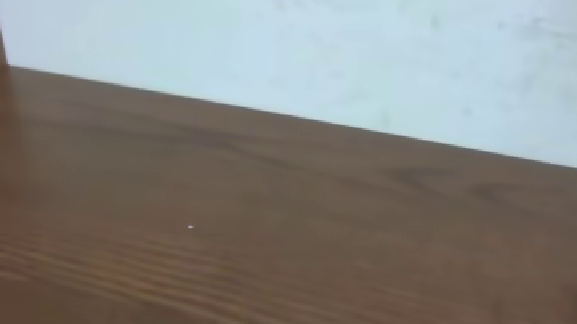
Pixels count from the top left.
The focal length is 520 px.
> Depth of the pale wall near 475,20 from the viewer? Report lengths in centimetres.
52.2
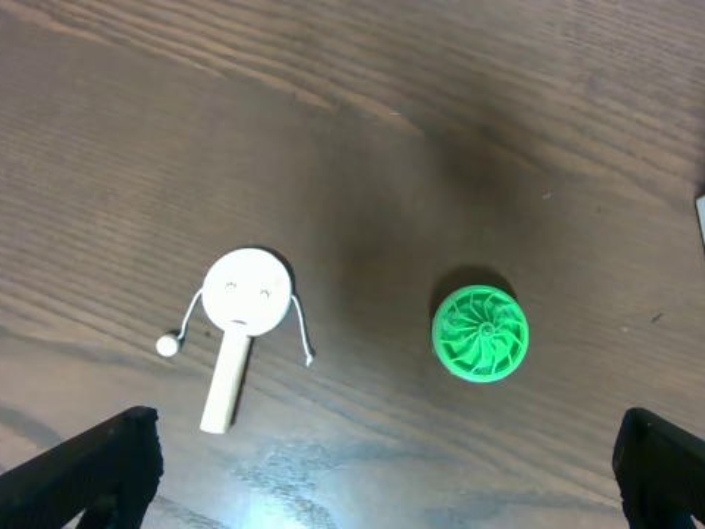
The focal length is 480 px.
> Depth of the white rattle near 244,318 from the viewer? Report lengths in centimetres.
27.2
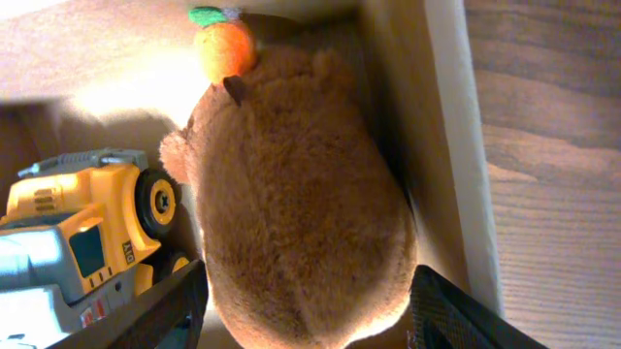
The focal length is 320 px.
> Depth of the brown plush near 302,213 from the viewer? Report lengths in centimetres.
9.9
